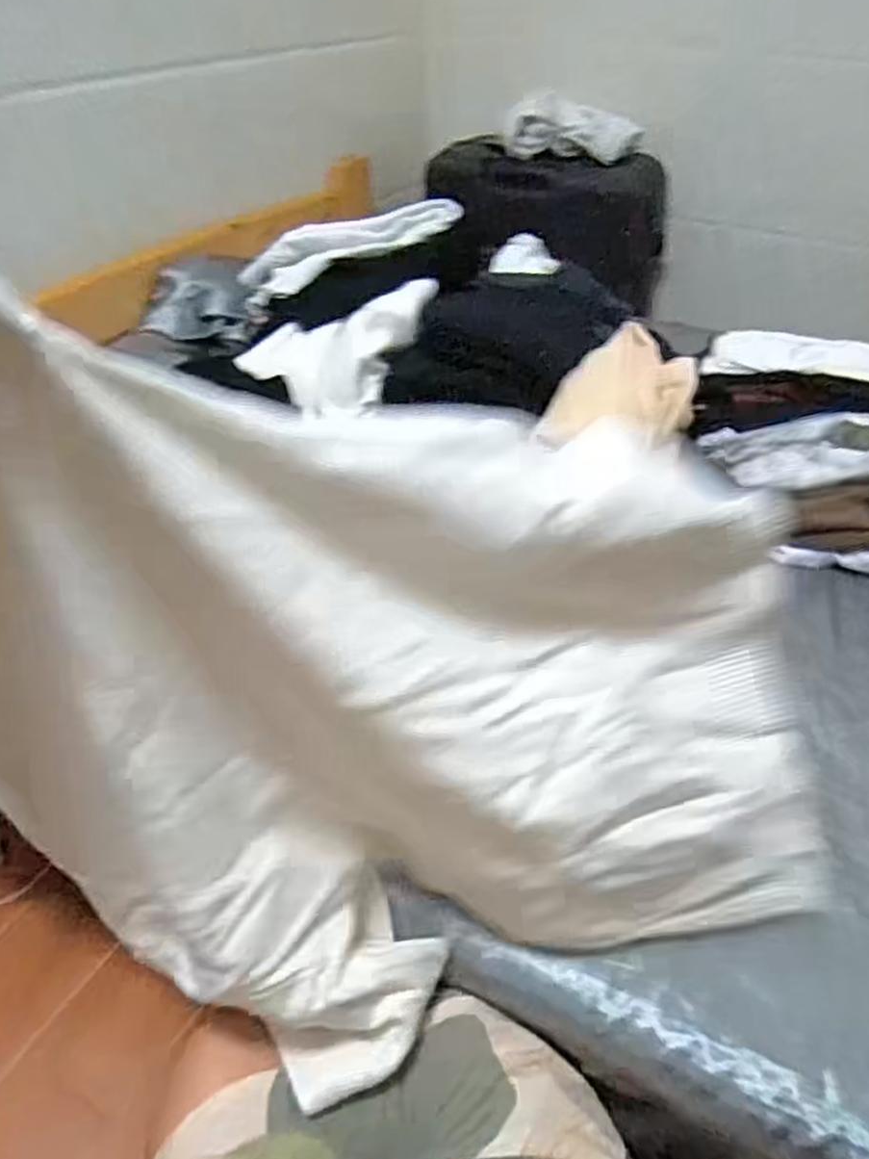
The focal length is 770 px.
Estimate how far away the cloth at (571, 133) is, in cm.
148.6
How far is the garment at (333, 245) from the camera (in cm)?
110.1
